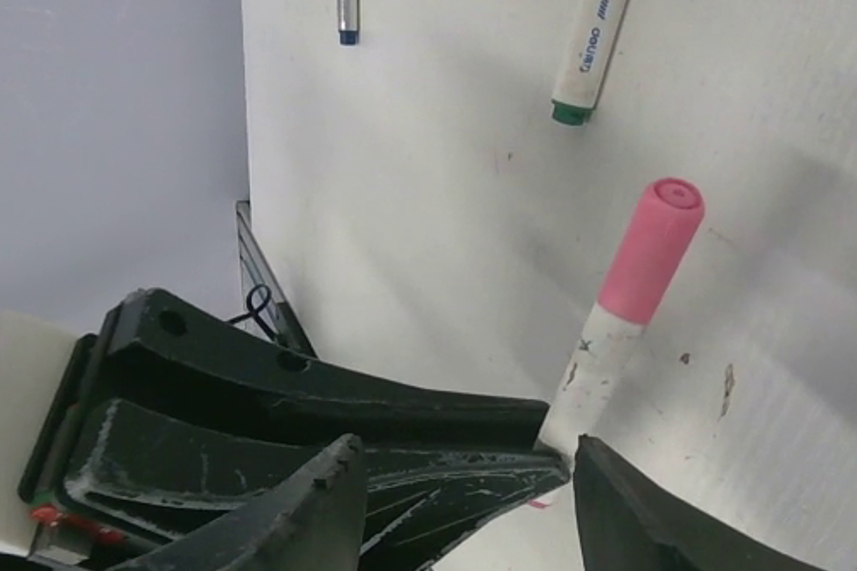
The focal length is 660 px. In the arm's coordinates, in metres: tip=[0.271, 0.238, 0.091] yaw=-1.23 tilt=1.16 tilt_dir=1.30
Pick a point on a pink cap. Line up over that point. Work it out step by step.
Pink cap: pixel (669, 214)
Going straight down, the gripper lands at: (609, 415)
Gap right in the image ~ 0.027 m
Gap up in the image ~ 0.052 m
Image right, in the arm's axes = (cos(yaw), sin(yaw)) = (cos(-1.23), sin(-1.23)) = (0.334, -0.942)
Image up, in the arm's axes = (-sin(yaw), cos(yaw)) = (0.942, 0.334)
Move = gap right * image right + gap up * image up = 0.027 * (0.334, -0.942) + 0.052 * (0.942, 0.334) = (0.058, -0.008) m
Target = tip + move = (0.271, 0.238) + (0.058, -0.008) = (0.329, 0.230) m
Distance to move = sqrt(0.058**2 + (-0.008)**2) = 0.059 m
Lined up already (within 0.02 m)? 0.059 >= 0.02, so no
